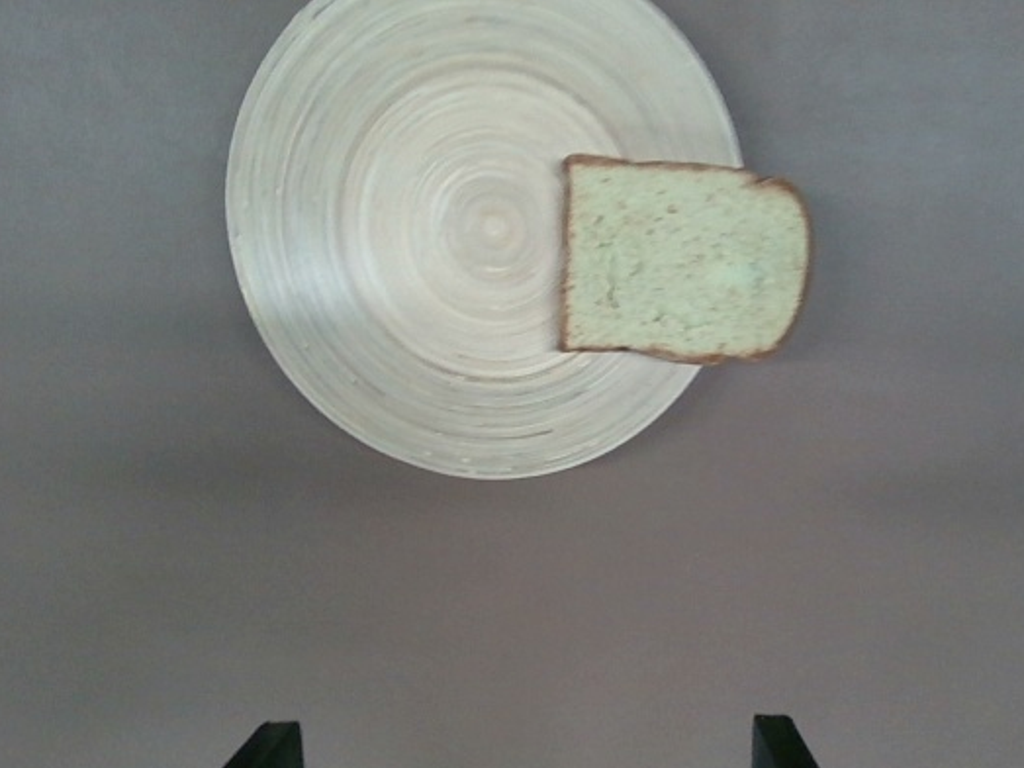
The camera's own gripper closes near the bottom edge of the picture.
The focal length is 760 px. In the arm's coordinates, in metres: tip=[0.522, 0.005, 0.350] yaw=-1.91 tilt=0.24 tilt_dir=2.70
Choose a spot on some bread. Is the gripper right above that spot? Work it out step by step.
Bread: at (684, 251)
Going straight down, the gripper lands at: (575, 374)
Error right in the image ~ 0.065 m
Error up in the image ~ 0.078 m
Image right, in the arm's axes = (cos(yaw), sin(yaw)) = (cos(-1.91), sin(-1.91)) = (-0.333, -0.943)
Image up, in the arm's axes = (-sin(yaw), cos(yaw)) = (0.943, -0.333)
Move = error right * image right + error up * image up = 0.065 * (-0.333, -0.943) + 0.078 * (0.943, -0.333) = (0.052, -0.087) m
Target = tip + move = (0.522, 0.005) + (0.052, -0.087) = (0.574, -0.082) m
Length of the move = sqrt(0.052**2 + (-0.087)**2) = 0.101 m
Lined up (within 0.02 m)? 0.101 >= 0.02, so no
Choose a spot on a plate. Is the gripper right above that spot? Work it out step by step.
Plate: at (414, 112)
Going straight down, the gripper lands at: (575, 374)
Error right in the image ~ -0.092 m
Error up in the image ~ 0.159 m
Image right, in the arm's axes = (cos(yaw), sin(yaw)) = (cos(-1.91), sin(-1.91)) = (-0.333, -0.943)
Image up, in the arm's axes = (-sin(yaw), cos(yaw)) = (0.943, -0.333)
Move = error right * image right + error up * image up = -0.092 * (-0.333, -0.943) + 0.159 * (0.943, -0.333) = (0.181, 0.034) m
Target = tip + move = (0.522, 0.005) + (0.181, 0.034) = (0.703, 0.039) m
Length of the move = sqrt(0.181**2 + 0.034**2) = 0.184 m
Lined up (within 0.02 m)? 0.184 >= 0.02, so no
